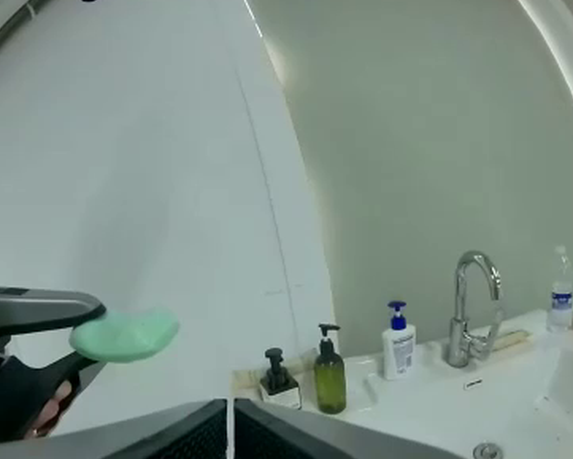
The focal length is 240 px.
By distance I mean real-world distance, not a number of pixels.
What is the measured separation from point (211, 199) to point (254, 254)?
0.554 ft

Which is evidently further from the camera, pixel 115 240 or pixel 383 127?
pixel 383 127

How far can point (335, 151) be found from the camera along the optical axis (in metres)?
0.671

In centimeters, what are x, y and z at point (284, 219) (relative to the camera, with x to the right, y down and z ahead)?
(-0.3, -2.2, 55.8)

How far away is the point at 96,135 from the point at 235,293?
63.7 centimetres

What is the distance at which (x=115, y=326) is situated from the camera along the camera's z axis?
12.5cm

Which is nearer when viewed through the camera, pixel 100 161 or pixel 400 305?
pixel 400 305

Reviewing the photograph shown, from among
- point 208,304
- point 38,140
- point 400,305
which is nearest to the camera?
point 400,305

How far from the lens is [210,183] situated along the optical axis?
1.865 ft

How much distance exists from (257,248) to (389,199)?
1.235 ft

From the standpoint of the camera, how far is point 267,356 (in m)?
0.434

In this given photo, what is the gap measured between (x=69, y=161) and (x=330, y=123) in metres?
0.797

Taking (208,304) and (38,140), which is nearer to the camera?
(208,304)

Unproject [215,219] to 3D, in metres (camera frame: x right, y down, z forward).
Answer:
(-0.166, -0.026, 0.557)

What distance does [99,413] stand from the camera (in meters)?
0.480

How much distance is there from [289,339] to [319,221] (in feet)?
0.946

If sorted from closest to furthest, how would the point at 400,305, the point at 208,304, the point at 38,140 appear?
1. the point at 400,305
2. the point at 208,304
3. the point at 38,140

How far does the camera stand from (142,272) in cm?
54.0

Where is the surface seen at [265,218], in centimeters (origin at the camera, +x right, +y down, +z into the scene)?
(-4.6, -2.6, 55.9)

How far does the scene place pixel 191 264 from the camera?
54.4 centimetres

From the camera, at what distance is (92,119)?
59.8 cm

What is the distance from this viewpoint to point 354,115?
27.32 inches

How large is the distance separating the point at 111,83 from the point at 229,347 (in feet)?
2.864
